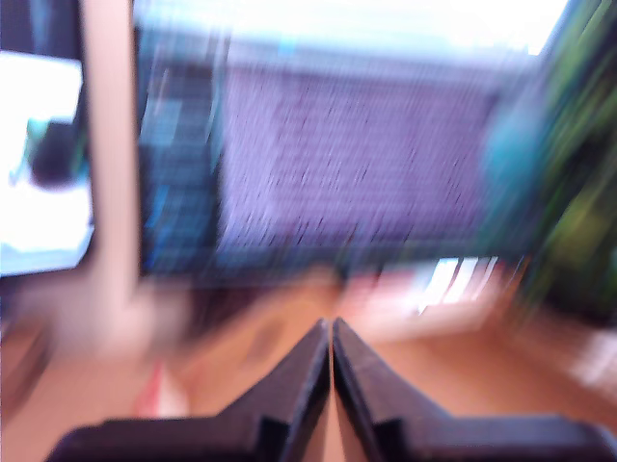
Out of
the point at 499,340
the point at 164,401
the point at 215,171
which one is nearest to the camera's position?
the point at 164,401

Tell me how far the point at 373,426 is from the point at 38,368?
1.843 feet

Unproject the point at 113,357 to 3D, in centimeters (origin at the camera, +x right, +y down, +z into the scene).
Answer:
(-26.0, 14.9, 55.3)

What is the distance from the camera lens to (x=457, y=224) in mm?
595

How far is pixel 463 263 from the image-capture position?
60.6cm

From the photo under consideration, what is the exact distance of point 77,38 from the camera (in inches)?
18.31

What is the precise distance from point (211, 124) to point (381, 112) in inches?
8.15

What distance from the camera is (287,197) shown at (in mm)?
527

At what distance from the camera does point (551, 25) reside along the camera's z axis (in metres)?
0.586

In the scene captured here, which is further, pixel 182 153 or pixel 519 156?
pixel 519 156

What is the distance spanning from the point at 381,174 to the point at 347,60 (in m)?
0.143

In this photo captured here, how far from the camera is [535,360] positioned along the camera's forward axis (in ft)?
1.894

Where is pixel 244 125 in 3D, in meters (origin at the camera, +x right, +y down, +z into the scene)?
(-0.086, -0.132, 0.500)

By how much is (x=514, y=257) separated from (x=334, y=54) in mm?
376

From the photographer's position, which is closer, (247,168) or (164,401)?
(164,401)

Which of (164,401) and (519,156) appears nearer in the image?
(164,401)

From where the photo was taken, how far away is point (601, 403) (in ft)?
1.597

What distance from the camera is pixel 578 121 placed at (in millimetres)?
619

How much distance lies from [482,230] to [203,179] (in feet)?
1.242

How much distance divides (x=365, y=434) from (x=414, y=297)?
46.3 centimetres

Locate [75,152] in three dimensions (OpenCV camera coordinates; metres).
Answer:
(-0.272, -0.098, 0.489)

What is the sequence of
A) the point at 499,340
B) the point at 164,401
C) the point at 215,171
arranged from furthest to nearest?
the point at 499,340 > the point at 215,171 > the point at 164,401

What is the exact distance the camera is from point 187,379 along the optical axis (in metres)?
0.453
